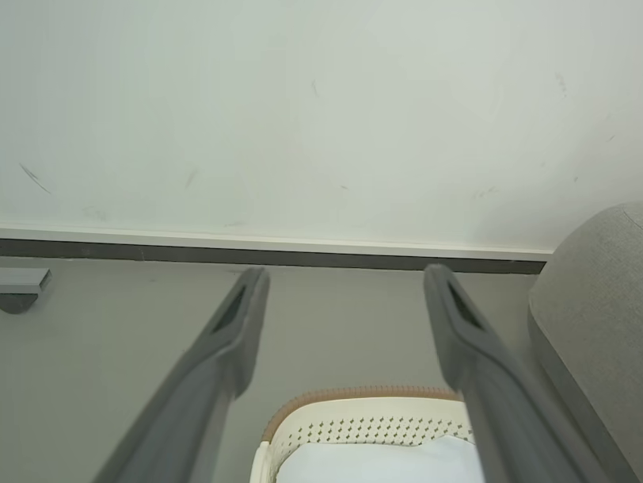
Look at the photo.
> Could you check which is nearer to the camera, the spot at x=377, y=477 or the surface at x=60, y=74?
Between the spot at x=377, y=477 and the surface at x=60, y=74, the one that comes first in depth is the spot at x=377, y=477.
> What's the camera depth reading for the surface at x=75, y=416?
The picture puts the surface at x=75, y=416 at a depth of 54.5 centimeters.
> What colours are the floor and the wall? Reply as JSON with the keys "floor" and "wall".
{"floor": "grey", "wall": "white"}
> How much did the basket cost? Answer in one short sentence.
I can't tell the basket's price from a photo.
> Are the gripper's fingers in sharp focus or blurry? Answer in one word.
Blurry
> What's nearer the camera in this picture, the basket at x=352, y=404 or the surface at x=511, y=288?
Between the basket at x=352, y=404 and the surface at x=511, y=288, the lens is nearest to the basket at x=352, y=404.
